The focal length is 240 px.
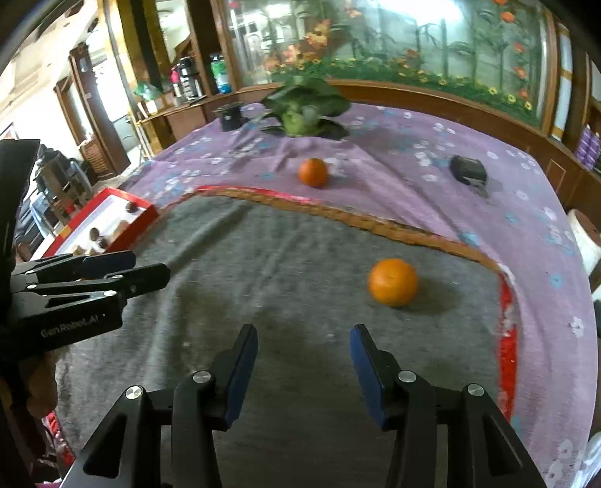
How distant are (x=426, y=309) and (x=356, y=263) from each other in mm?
67

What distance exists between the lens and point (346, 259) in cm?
19.4

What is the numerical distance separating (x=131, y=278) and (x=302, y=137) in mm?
336

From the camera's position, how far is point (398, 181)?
24.4 cm

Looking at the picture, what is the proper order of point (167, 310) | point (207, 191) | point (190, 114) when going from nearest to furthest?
point (167, 310) → point (207, 191) → point (190, 114)

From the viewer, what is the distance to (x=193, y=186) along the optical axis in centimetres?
32.9

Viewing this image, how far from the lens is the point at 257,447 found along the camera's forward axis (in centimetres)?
10.3

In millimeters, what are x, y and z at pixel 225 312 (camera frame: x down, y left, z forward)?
(52, 59, 174)

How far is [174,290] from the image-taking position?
0.636 ft

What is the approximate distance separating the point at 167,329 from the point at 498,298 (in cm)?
26.9

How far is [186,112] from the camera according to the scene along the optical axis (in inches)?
52.75

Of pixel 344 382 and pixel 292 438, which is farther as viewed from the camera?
pixel 344 382

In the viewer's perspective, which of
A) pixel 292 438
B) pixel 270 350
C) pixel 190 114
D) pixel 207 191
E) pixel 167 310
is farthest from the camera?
pixel 190 114

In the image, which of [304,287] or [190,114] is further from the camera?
[190,114]

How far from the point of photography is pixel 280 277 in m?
0.191

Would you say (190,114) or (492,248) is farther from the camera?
(190,114)

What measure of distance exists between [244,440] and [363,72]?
1.393 m

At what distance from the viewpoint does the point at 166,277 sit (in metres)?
0.155

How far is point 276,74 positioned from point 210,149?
3.552ft

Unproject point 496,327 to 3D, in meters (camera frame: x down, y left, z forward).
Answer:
(0.057, -0.147, 0.126)

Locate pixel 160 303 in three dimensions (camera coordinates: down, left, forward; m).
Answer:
(0.051, 0.127, 0.185)

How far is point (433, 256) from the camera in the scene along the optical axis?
17.9cm

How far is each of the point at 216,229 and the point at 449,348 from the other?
23.2cm
